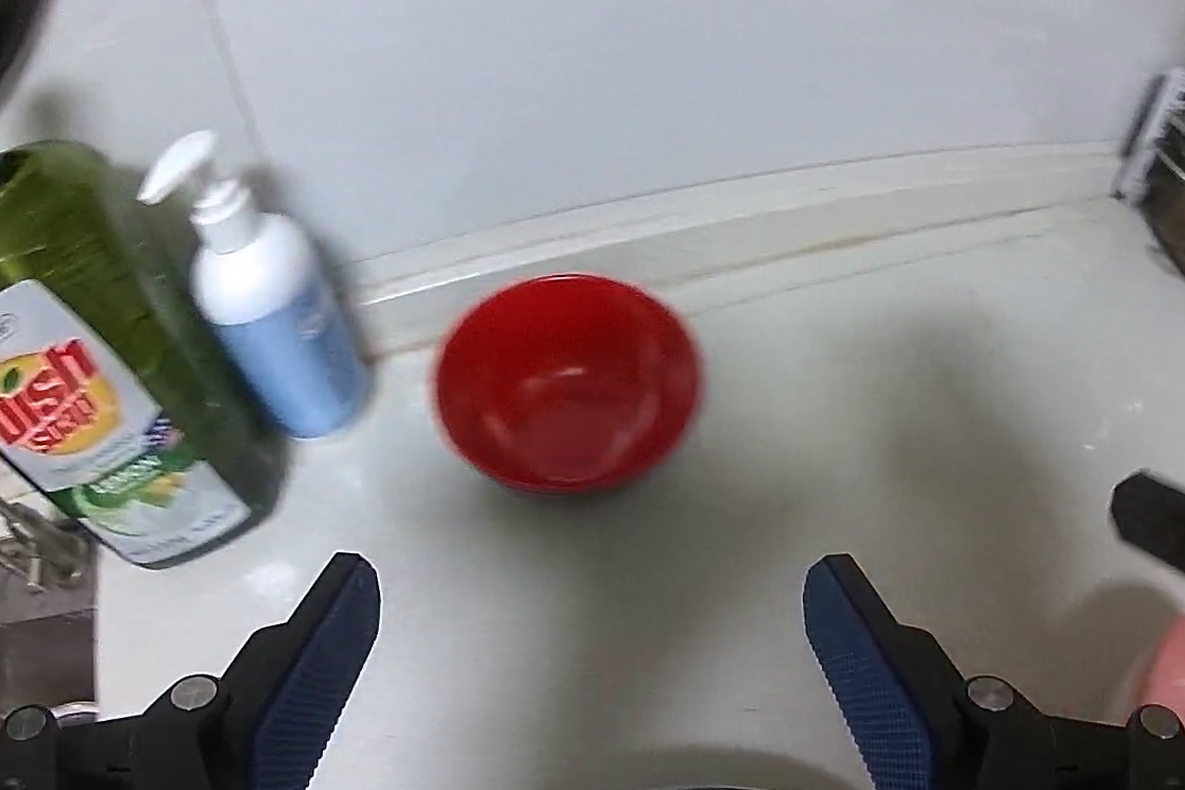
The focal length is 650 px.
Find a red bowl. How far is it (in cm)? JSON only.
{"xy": [566, 383], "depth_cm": 32.8}
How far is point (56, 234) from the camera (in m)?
0.157
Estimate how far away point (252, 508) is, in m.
0.287
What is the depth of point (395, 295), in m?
0.341
